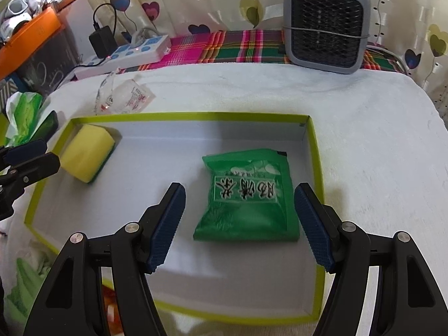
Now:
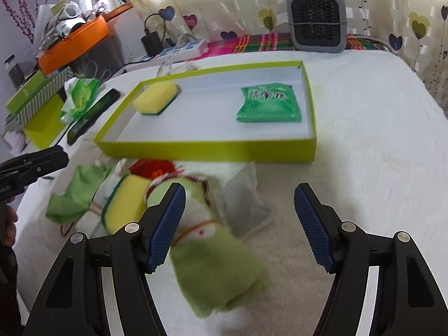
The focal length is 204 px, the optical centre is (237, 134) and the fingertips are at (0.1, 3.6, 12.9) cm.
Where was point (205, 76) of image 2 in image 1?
[152, 123]
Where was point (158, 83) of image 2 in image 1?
[90, 127]
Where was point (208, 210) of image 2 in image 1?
out of view
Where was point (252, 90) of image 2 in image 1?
[222, 178]
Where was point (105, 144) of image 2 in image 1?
[36, 232]
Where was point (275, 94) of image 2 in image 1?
[261, 188]
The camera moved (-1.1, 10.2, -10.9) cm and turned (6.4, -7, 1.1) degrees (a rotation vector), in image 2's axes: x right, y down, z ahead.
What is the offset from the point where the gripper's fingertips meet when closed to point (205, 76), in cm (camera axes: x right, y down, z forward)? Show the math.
In image 1: (152, 123)
Lens distortion: small
With the camera's turn undone = (152, 123) rotated by (-6.4, 7, -1.1) degrees = (180, 147)
Parallax in y = 147 - 76 = 71 px
Pixels from centre = 147 - 134 = 13 px
Depth = (focal length * move down - pixels from centre * move ahead) / parallax = (204 * 10.2 - 13 * (-10.9)) / 71 = (2080.8 - (-141.7)) / 71 = 2222.5 / 71 = 31.3 cm
Right of the camera: about -5.2 cm
Down from the camera: about -9.2 cm
From the fingertips = (right, down, depth) - fingertips = (-5.2, -9.2, 31.3) - (0.1, 3.6, 12.9) = (-5.3, -12.8, 18.4) cm
Between the fingers? no
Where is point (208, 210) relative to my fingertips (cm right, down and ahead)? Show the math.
In image 1: out of view, so can't triangulate
Depth by eye: about 13.8 cm
Right of the camera: about -2.1 cm
Down from the camera: about 5.4 cm
From the fingertips = (right, down, depth) - fingertips = (-2.1, 5.4, 13.8) - (0.1, 3.6, 12.9) = (-2.2, 1.8, 0.9) cm
Between the fingers? no
